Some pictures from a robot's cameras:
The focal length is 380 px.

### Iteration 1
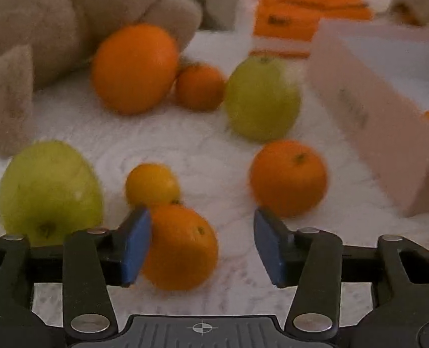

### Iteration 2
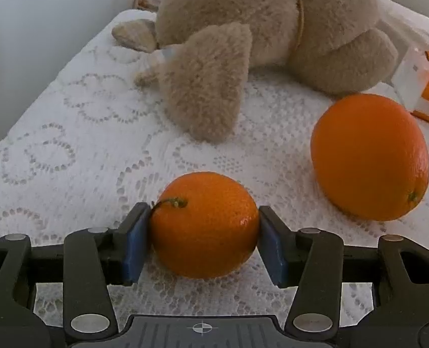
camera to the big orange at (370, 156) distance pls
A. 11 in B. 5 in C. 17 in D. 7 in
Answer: D
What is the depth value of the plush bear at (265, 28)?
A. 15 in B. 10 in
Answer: B
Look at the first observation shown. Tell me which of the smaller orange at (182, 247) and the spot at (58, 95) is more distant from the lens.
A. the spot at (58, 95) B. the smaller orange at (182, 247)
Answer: A
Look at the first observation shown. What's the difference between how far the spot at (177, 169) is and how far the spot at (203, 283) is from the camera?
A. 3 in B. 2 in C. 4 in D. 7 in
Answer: A
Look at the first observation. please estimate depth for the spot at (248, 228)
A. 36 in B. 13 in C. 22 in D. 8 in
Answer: D
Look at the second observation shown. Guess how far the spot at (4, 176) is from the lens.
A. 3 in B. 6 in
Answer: B
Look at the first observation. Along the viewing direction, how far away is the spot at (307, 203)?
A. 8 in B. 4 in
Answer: A
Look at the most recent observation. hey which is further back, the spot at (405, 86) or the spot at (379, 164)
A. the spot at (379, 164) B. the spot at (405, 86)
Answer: B
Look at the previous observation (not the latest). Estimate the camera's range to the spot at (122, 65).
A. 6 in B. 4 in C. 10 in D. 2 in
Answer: C
